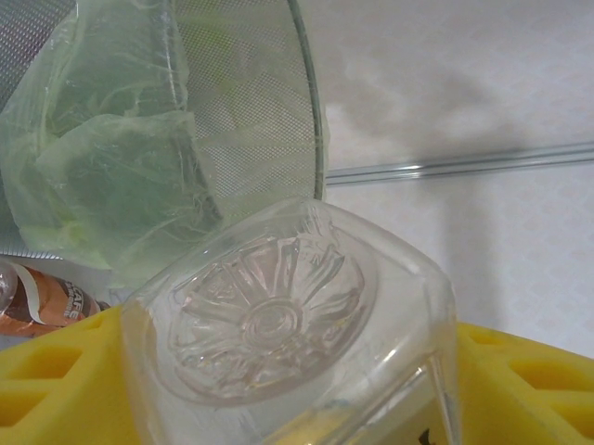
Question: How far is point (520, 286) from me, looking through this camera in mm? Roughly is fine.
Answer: Approx. 720 mm

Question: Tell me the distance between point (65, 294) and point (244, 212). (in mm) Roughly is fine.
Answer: Approx. 186 mm

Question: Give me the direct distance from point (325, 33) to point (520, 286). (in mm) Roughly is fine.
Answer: Approx. 606 mm

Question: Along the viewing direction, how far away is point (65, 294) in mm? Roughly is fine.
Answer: Approx. 341 mm

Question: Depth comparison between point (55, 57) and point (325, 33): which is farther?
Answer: Point (325, 33)

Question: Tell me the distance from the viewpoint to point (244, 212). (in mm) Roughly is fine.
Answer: Approx. 378 mm

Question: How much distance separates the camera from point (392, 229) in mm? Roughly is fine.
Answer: Approx. 850 mm

